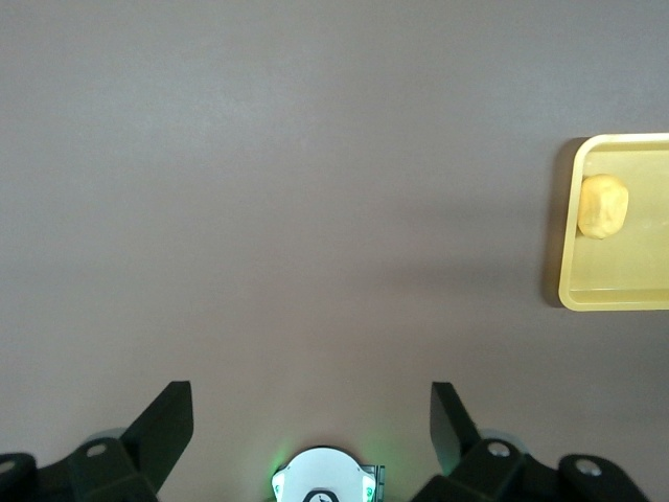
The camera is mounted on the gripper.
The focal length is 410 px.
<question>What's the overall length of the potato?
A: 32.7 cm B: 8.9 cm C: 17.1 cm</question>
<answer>B</answer>
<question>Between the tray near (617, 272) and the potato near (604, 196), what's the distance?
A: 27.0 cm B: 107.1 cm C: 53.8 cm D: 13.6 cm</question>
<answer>D</answer>
